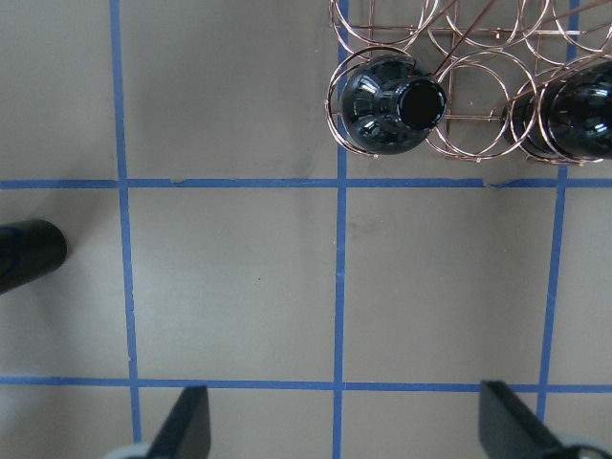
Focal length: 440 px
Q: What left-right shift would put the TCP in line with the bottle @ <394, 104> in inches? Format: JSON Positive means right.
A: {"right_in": 1.3}
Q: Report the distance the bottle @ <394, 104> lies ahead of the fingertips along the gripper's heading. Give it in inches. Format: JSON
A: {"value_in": 3.2}
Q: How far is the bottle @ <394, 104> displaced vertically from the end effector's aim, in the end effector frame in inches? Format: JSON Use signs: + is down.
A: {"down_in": -4.6}
